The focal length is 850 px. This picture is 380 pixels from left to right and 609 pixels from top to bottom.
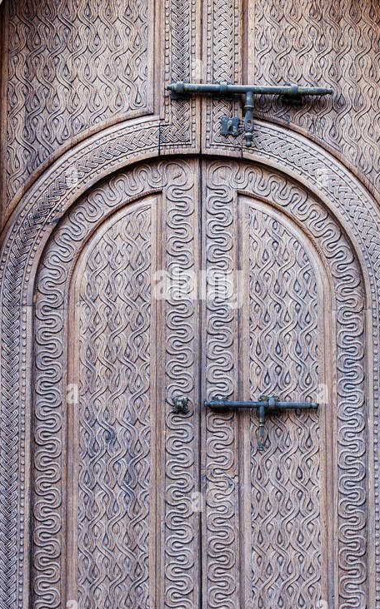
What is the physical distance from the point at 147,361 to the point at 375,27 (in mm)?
1687

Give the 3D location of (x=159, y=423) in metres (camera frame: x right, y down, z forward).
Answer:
(-0.12, 0.48, 3.43)

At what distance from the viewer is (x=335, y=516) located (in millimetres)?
3402

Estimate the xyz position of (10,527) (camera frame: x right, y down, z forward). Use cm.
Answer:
(-71, 89, 337)

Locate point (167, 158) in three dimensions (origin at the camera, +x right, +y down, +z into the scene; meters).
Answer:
(-0.09, -0.60, 3.54)

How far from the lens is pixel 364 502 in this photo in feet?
11.2

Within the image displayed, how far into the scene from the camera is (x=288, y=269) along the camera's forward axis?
11.5ft

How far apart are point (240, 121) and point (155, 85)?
15.1 inches

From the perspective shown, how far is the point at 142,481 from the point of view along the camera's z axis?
3.41 m

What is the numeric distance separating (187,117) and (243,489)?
60.3 inches

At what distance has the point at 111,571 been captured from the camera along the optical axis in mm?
3382

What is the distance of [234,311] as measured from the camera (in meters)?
3.48

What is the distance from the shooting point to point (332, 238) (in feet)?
11.5

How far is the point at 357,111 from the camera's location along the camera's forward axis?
11.6ft

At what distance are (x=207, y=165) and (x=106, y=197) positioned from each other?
436 mm

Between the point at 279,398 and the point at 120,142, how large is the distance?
1.23 meters

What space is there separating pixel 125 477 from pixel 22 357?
634 millimetres

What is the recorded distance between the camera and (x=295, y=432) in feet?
11.3
